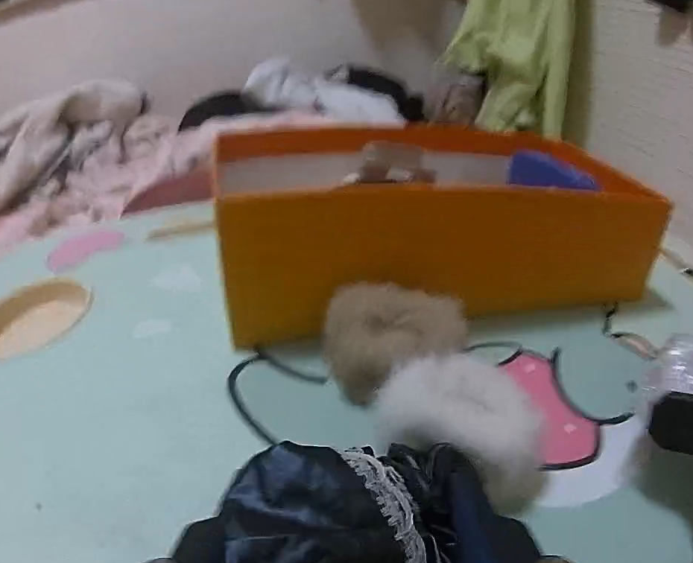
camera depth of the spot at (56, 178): 97.8 cm.
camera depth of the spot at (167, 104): 120.9 cm.
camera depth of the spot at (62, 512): 11.5 cm.
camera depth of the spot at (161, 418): 15.5 cm.
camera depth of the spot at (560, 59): 88.6 cm.
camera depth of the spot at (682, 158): 75.4 cm.
